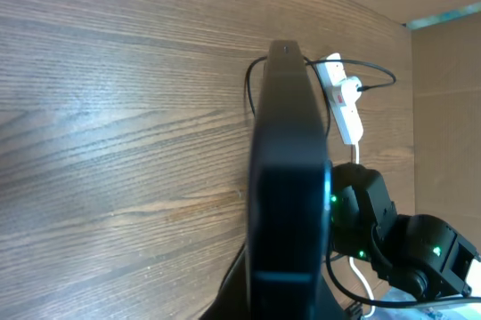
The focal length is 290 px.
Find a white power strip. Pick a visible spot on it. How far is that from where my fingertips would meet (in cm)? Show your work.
Where the fingertips would meet: at (261, 262), depth ~ 9.5 cm
White power strip: at (339, 85), depth ~ 59.2 cm
Forward = object depth - fingertip depth = 59.2 - 9.5 = 49.7 cm
Right of the fingertips ~ 15.5 cm
Down from the fingertips ~ -18.7 cm
Distance = sqrt(forward**2 + right**2 + down**2) = sqrt(49.7**2 + 15.5**2 + (-18.7)**2) = 55.3 cm
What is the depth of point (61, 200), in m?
0.311
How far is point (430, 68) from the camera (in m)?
0.903
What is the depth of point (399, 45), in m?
0.871
